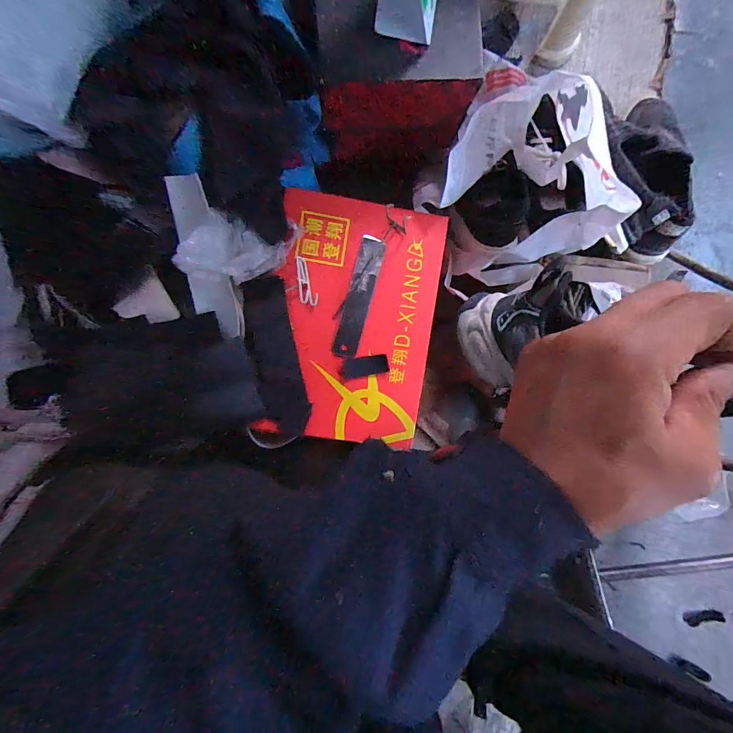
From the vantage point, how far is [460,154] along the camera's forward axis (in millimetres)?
441

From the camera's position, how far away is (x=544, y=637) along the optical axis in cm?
40.9

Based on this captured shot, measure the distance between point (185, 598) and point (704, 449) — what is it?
0.45m

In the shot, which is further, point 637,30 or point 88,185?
point 637,30

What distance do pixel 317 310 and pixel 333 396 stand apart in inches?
4.46

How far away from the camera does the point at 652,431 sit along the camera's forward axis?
147 millimetres

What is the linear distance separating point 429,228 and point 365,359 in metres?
0.19

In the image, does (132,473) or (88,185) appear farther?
(88,185)

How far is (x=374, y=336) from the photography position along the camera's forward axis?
48.4 cm

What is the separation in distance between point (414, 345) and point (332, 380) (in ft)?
0.38

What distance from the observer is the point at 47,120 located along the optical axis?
1.103 feet

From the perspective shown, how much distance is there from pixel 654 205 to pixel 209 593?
0.73 metres

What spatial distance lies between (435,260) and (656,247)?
1.147ft

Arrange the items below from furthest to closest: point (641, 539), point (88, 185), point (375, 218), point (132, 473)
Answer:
point (641, 539)
point (375, 218)
point (88, 185)
point (132, 473)

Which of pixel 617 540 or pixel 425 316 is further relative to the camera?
pixel 617 540

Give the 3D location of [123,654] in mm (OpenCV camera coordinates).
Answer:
(-216, 256, 328)

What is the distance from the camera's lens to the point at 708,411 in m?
0.16

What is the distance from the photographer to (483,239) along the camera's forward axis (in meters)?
0.55

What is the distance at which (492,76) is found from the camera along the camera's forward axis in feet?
1.59

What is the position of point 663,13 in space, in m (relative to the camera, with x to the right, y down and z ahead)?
(0.480, -0.570, 0.597)

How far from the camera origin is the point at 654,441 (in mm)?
147

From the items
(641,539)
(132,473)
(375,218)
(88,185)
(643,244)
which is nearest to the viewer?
(132,473)

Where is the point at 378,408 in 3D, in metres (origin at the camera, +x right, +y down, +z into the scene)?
(0.016, 0.056, 0.489)
